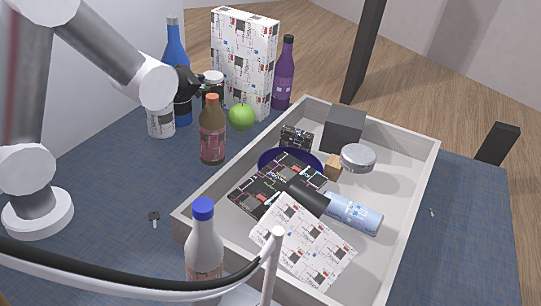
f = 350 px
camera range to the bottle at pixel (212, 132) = 83.4 cm
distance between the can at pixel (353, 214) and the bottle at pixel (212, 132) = 36.8 cm
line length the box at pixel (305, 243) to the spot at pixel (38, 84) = 51.0 cm
